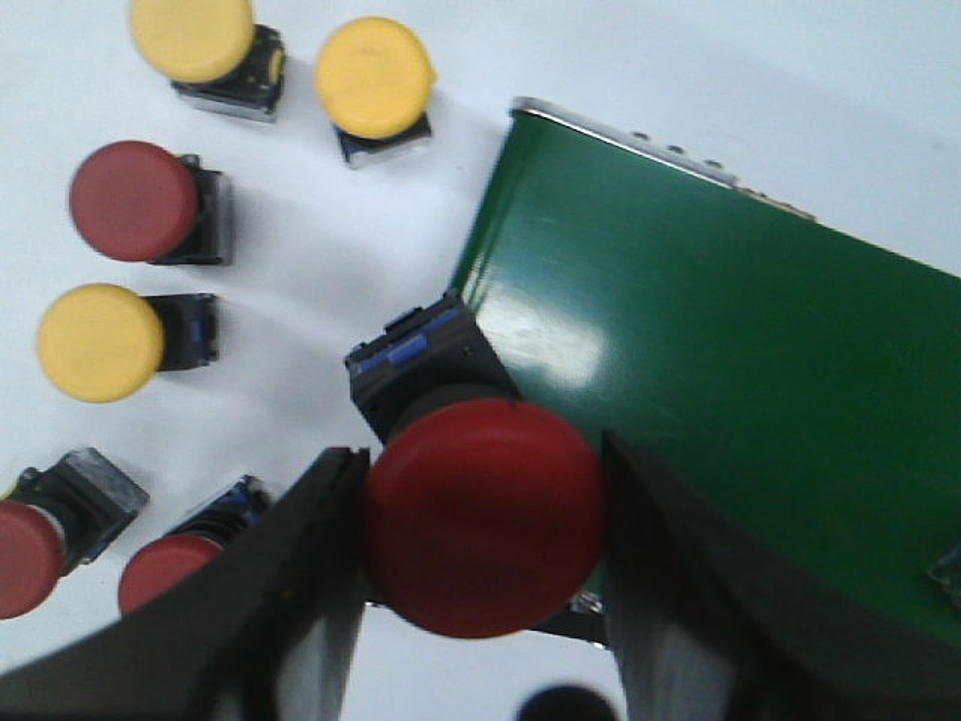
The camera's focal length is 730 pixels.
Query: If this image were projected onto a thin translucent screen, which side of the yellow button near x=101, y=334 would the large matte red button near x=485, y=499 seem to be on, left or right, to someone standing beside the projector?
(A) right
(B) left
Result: (A)
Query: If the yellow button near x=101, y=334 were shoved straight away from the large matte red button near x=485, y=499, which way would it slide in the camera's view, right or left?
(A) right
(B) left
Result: (B)
